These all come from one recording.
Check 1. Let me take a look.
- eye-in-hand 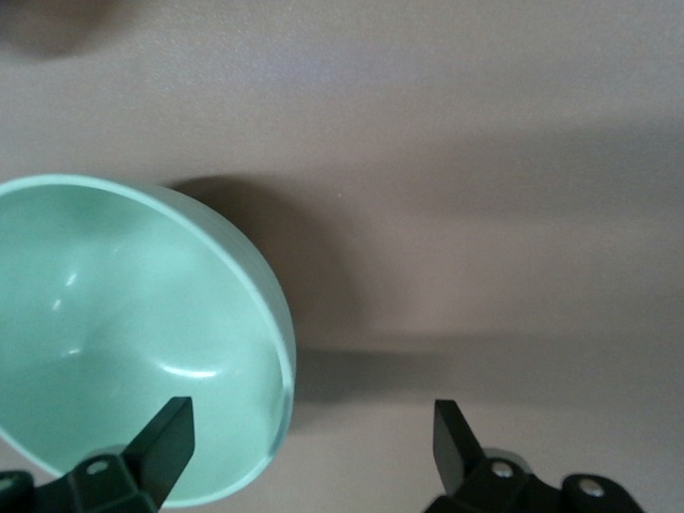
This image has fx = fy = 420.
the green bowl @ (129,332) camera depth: 0.202 metres.
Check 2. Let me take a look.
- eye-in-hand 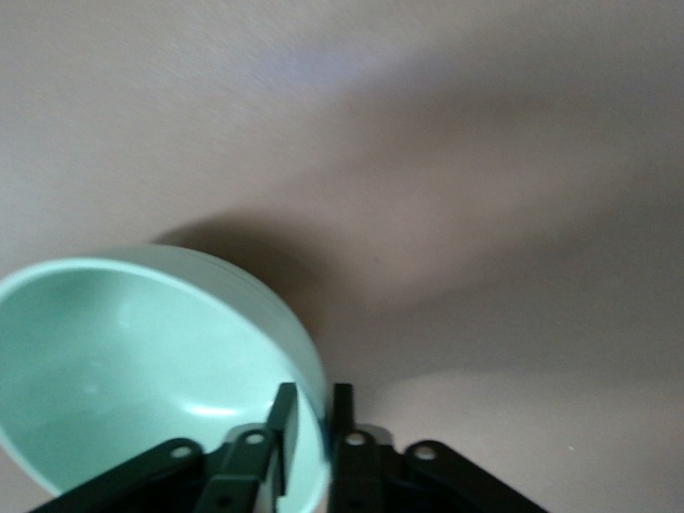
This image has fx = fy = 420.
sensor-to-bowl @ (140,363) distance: 0.196 metres.
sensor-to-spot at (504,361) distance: 0.179 metres.
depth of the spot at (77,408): 0.181 metres.
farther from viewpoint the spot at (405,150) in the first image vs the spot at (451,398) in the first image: The spot at (451,398) in the first image.
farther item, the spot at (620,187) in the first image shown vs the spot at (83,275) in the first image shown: The spot at (83,275) in the first image shown.
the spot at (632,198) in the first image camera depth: 0.149 metres.
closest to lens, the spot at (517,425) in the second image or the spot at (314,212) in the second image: The spot at (314,212) in the second image.
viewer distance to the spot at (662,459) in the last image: 0.187 metres.
